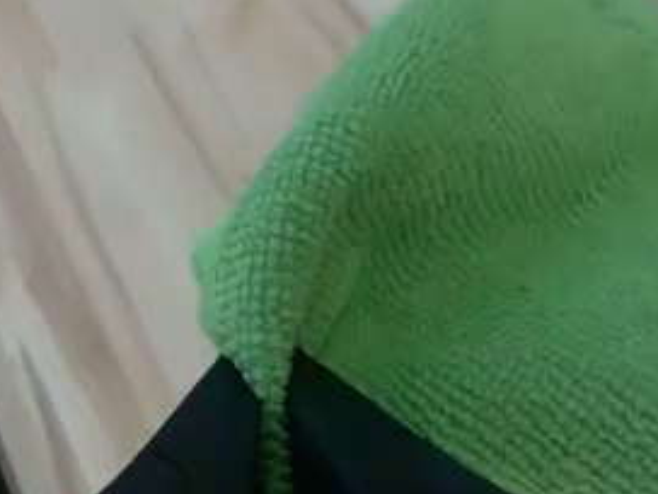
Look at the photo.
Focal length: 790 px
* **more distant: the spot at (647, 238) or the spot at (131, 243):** the spot at (131, 243)
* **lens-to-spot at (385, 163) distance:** 12.5 cm
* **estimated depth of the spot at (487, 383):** 12.7 cm
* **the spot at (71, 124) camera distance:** 30.7 cm
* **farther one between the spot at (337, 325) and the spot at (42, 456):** the spot at (42, 456)
